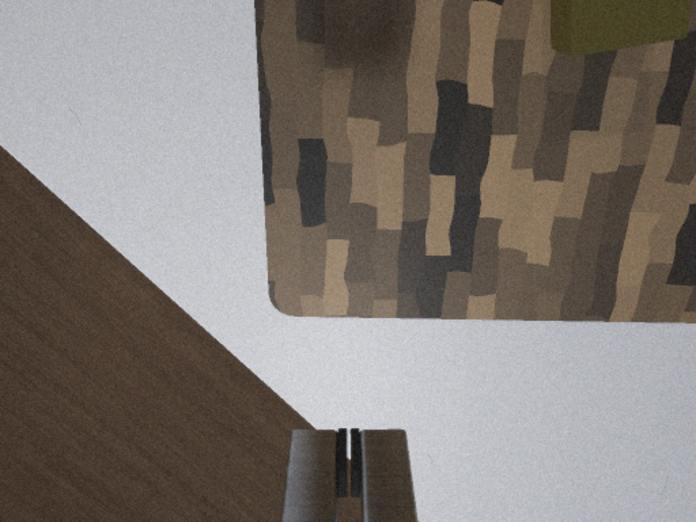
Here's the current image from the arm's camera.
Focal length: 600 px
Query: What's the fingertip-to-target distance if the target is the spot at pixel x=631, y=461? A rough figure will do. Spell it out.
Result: twenty-two centimetres
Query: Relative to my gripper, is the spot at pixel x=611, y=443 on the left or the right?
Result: right
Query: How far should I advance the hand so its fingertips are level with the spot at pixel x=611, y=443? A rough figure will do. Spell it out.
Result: eleven centimetres
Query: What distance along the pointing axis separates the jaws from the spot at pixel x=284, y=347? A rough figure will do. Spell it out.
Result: eleven centimetres
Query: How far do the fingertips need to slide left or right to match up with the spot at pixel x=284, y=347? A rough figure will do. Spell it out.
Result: left three centimetres
